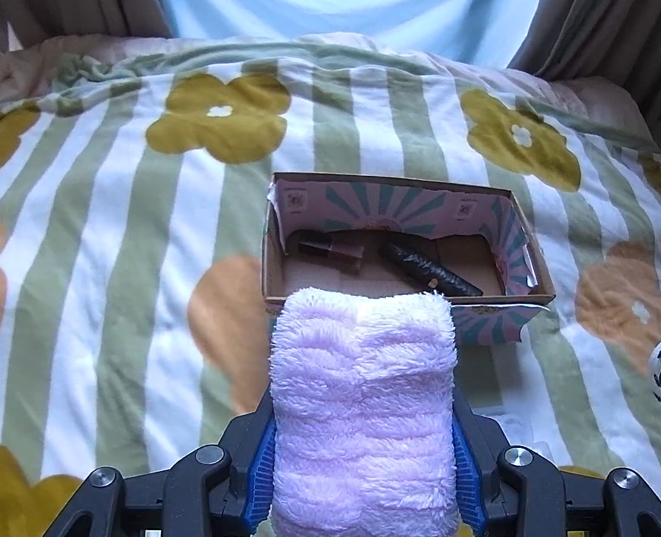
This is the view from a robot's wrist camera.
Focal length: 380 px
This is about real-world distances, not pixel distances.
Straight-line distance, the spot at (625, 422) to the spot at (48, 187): 0.95 m.
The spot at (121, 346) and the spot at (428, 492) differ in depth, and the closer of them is the spot at (428, 492).
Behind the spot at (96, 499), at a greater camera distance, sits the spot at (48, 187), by 0.43 m.
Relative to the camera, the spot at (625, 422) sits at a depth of 0.37 m.
